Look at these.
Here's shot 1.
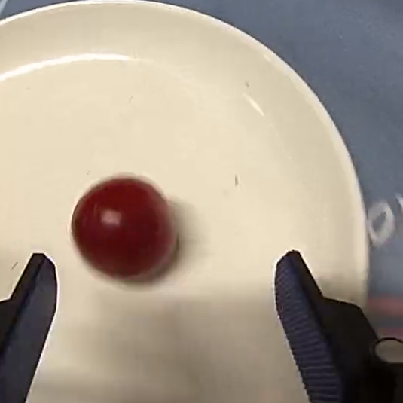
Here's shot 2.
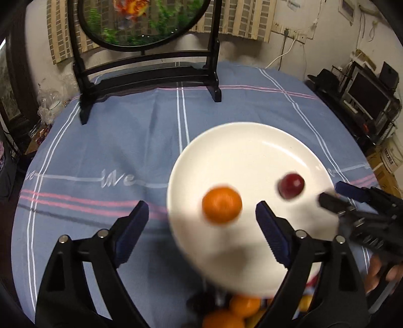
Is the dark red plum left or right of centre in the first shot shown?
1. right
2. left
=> 2. left
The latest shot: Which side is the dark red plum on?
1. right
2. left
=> 1. right
